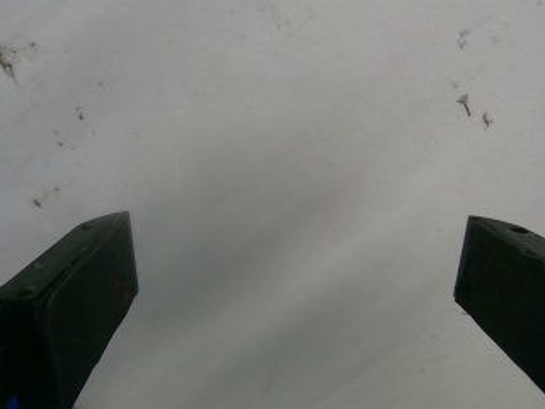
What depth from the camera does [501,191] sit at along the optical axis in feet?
0.46

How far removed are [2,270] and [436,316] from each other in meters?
0.16

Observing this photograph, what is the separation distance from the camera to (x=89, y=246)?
0.07m

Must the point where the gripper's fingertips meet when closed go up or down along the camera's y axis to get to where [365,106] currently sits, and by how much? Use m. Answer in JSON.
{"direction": "up", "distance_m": 0.039}

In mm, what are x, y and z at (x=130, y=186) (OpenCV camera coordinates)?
(-43, -5, 110)

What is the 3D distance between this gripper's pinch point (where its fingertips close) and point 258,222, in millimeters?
13

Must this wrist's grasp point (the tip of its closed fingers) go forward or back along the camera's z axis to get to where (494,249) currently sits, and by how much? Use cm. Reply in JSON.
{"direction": "back", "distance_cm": 3.3}

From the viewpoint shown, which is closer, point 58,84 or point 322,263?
point 58,84

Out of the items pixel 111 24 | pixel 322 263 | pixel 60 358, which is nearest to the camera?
pixel 60 358

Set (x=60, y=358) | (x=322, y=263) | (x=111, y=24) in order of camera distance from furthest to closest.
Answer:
(x=322, y=263) > (x=111, y=24) > (x=60, y=358)

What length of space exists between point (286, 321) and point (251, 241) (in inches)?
1.40

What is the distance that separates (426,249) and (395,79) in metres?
0.06

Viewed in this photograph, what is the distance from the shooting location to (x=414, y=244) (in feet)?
0.45

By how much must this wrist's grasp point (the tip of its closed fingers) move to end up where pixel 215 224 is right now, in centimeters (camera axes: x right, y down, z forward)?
(-2.3, -0.1, 0.6)

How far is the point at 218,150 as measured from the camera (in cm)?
11.2

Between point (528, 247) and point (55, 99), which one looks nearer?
point (528, 247)

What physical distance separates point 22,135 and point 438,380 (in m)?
0.18

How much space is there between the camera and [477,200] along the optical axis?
0.14 metres

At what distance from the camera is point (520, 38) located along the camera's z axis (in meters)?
0.12

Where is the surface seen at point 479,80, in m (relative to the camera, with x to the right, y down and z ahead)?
(0.068, -0.040, 0.123)

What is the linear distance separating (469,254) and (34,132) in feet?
0.39

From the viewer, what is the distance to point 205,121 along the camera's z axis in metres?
0.11

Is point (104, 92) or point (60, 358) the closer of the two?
point (60, 358)

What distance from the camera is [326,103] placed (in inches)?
4.51

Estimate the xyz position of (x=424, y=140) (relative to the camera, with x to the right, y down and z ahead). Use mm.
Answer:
(51, -21, 126)

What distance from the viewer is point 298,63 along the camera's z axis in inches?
4.29
